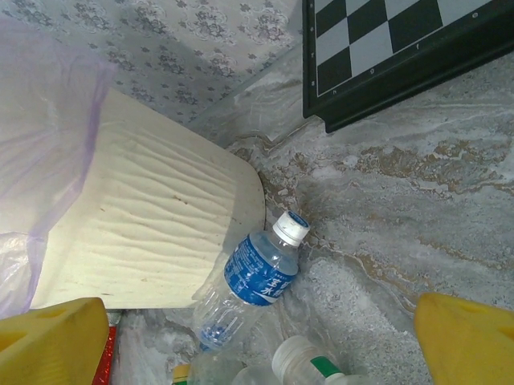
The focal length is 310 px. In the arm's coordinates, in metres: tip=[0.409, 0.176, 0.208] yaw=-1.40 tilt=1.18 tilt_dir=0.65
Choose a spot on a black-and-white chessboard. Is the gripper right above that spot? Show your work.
Black-and-white chessboard: at (357, 40)
Where the gripper would land: (474, 340)
Error right in the image ≈ -0.001 m
Error up in the image ≈ 0.262 m
Image right, in the arm's axes = (cos(yaw), sin(yaw)) = (cos(-1.40), sin(-1.40)) = (0.170, -0.985)
Image up, in the arm's axes = (-sin(yaw), cos(yaw)) = (0.985, 0.170)
Move = error right × image right + error up × image up = -0.001 × (0.170, -0.985) + 0.262 × (0.985, 0.170) = (0.258, 0.046) m
Target = tip + move = (0.409, 0.176) + (0.258, 0.046) = (0.667, 0.222) m
Distance to move = √(0.258² + 0.046²) = 0.262 m
Lined up (within 0.02 m)? 0.262 ≥ 0.02, so no
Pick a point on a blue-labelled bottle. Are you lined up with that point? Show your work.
Blue-labelled bottle: at (261, 268)
Where the gripper would land: (474, 340)
Error right in the image ≈ -0.138 m
Error up in the image ≈ 0.067 m
Image right, in the arm's axes = (cos(yaw), sin(yaw)) = (cos(-1.40), sin(-1.40)) = (0.170, -0.985)
Image up, in the arm's axes = (-sin(yaw), cos(yaw)) = (0.985, 0.170)
Move = error right × image right + error up × image up = -0.138 × (0.170, -0.985) + 0.067 × (0.985, 0.170) = (0.043, 0.147) m
Target = tip + move = (0.409, 0.176) + (0.043, 0.147) = (0.452, 0.323) m
Distance to move = √(0.043² + 0.147²) = 0.153 m
Lined up (within 0.02 m)? 0.153 ≥ 0.02, so no
